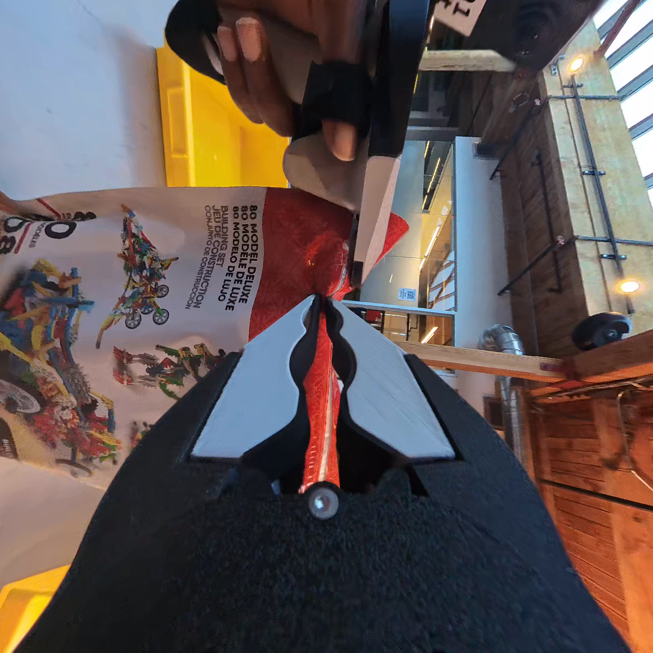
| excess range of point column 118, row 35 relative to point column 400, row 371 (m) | 0.2 |
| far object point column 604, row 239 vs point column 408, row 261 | point column 408, row 261 |
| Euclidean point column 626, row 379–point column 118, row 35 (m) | 3.2 |
